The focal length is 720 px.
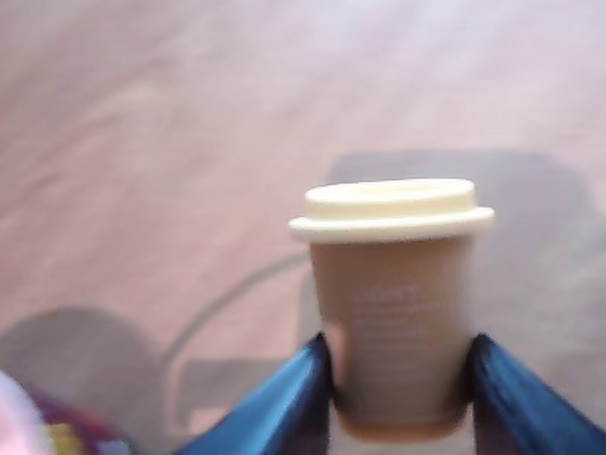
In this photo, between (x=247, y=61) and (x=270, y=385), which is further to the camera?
(x=247, y=61)

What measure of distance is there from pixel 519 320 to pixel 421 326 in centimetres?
14.6

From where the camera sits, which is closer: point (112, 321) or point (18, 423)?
point (18, 423)

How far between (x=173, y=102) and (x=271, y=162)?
2.07 inches

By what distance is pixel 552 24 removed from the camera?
0.287 m

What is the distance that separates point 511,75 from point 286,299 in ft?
0.411

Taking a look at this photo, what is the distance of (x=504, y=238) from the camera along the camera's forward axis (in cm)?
25.9

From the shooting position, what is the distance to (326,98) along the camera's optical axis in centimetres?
29.4

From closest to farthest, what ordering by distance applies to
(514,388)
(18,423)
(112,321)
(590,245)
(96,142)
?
(514,388)
(18,423)
(590,245)
(112,321)
(96,142)

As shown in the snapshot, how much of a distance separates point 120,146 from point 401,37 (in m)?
0.124

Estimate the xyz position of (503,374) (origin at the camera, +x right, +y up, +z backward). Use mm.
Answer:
(31, -23, -111)

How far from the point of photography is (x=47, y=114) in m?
0.316

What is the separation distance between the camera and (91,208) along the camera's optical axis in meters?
0.295

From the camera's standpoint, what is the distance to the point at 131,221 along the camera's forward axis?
290 mm

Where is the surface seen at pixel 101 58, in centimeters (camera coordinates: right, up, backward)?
(-8.7, 7.4, -32.1)

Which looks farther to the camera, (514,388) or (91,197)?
(91,197)

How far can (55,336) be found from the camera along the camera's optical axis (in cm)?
27.9

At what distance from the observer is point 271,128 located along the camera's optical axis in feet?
0.962

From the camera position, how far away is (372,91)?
291 millimetres

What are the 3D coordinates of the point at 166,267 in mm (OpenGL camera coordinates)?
(-51, -15, -280)

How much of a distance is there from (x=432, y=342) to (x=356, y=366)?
1.3 centimetres

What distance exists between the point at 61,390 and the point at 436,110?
0.570ft

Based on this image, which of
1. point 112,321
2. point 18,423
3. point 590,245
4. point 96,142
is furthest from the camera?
point 96,142
